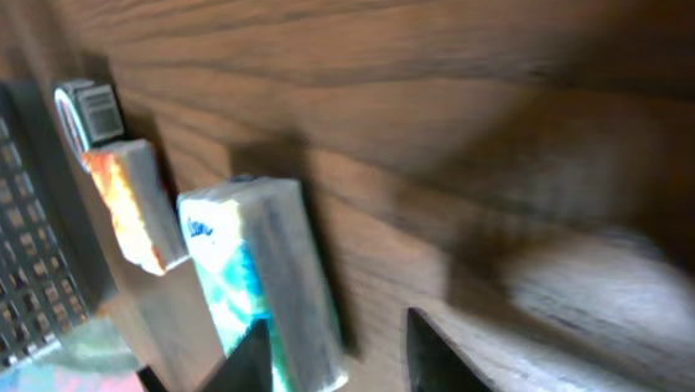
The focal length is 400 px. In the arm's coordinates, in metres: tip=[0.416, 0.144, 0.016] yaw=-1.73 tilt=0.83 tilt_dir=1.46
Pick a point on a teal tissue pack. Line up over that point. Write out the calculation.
Teal tissue pack: pixel (245, 230)
Spot straight below the gripper: (401, 292)
Offset right in the picture ≈ -0.037 m
Offset up in the picture ≈ 0.014 m
Picture right, in the arm's axes = (cos(yaw), sin(yaw)) = (cos(-1.73), sin(-1.73)) = (-0.159, -0.987)
Picture up, in the arm's axes = (-sin(yaw), cos(yaw)) = (0.987, -0.159)
Move = offset right · picture right + offset up · picture up = -0.037 · (-0.159, -0.987) + 0.014 · (0.987, -0.159) = (0.020, 0.034) m
New position = tip + move = (0.416, 0.144) + (0.020, 0.034) = (0.436, 0.178) m
Distance to move = √(0.020² + 0.034²) = 0.039 m
Lined up before moving (within 0.02 m)? 0.039 ≥ 0.02, so no
